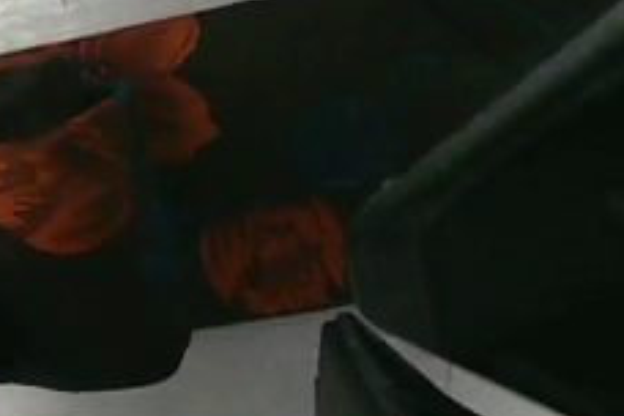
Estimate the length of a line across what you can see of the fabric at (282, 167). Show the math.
Actual size ~ 5.0 cm
Opposite edges: (246, 3), (313, 308)
Size in the image = sqrt((313 - 246)**2 + (308 - 3)**2) = 312 px
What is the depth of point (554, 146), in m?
0.083
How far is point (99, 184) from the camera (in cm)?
13.9
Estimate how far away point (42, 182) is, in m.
0.137
